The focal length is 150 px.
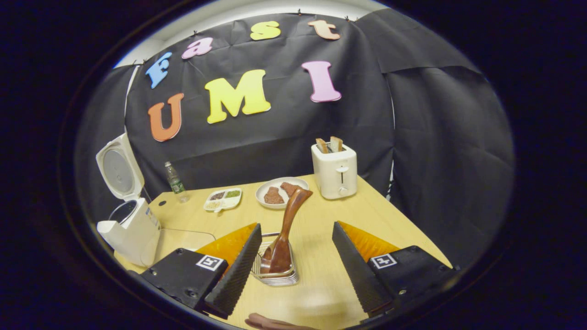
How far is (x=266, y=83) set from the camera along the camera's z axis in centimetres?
65.2

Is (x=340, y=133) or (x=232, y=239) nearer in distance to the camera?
(x=232, y=239)

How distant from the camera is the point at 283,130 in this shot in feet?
2.410

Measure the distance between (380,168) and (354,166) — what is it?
1.963 feet

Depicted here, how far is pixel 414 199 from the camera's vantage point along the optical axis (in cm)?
65.4

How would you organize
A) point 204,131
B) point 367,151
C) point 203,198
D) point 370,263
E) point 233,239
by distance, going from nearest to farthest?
1. point 370,263
2. point 233,239
3. point 203,198
4. point 204,131
5. point 367,151

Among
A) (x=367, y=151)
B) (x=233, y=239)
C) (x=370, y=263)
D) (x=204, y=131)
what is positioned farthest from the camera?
(x=367, y=151)

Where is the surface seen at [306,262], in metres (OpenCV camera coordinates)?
(0.026, 0.234, 0.255)

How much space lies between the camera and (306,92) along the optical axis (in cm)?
68.0

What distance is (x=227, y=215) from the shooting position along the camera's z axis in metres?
0.455

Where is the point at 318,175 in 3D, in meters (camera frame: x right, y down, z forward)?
(0.083, 0.032, 0.505)

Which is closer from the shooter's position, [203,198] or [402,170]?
[203,198]

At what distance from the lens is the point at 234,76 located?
61.7 centimetres

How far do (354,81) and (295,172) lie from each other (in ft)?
2.343

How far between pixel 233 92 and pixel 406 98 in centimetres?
97.4

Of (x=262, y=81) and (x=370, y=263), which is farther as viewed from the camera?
(x=262, y=81)

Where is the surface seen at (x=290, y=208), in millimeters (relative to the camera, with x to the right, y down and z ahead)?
(-8, 80, 242)

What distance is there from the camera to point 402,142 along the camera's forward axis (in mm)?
711

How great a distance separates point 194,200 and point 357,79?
1.164m

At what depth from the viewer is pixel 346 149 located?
47.0cm

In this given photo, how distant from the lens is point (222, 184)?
78.3cm

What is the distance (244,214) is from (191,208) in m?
0.282

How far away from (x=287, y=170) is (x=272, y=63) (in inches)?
28.02
